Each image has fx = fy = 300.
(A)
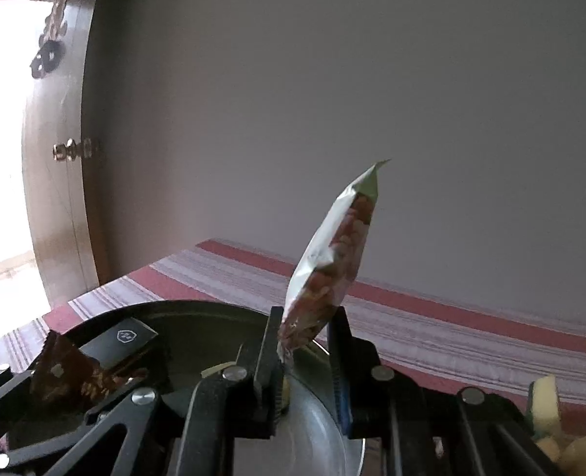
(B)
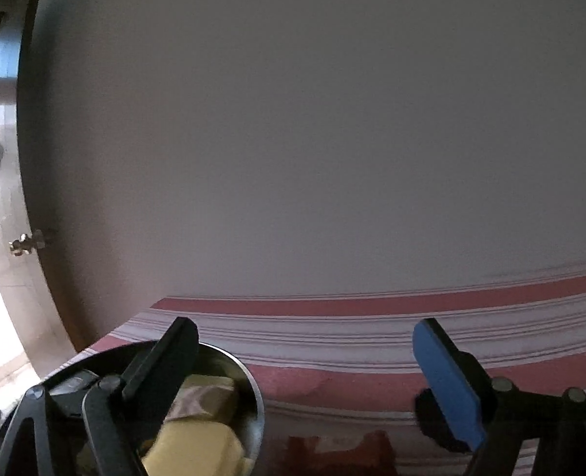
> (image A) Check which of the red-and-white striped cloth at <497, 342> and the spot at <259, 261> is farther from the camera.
The spot at <259, 261>
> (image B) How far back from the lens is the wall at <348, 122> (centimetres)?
Approx. 39.4 centimetres
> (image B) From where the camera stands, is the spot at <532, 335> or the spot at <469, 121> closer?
The spot at <532, 335>
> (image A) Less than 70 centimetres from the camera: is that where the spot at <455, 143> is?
Yes
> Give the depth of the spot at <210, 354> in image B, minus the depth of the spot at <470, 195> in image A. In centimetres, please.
-11.7 centimetres
